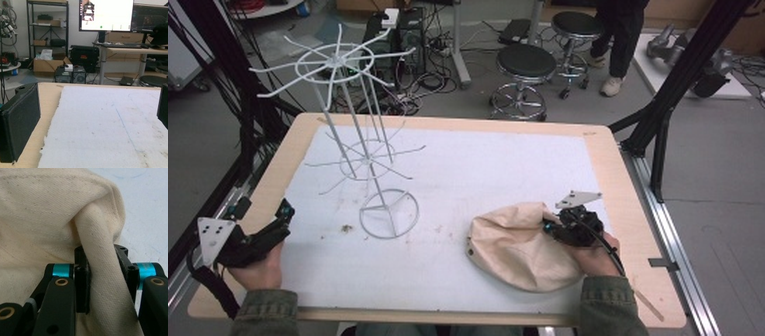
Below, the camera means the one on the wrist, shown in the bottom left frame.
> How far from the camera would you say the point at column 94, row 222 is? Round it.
~9 cm
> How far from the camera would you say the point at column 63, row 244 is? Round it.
~11 cm
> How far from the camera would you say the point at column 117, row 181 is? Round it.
~18 cm
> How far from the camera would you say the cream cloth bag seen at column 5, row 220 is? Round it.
~10 cm
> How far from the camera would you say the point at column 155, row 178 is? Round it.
~19 cm
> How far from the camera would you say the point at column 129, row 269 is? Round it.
~8 cm
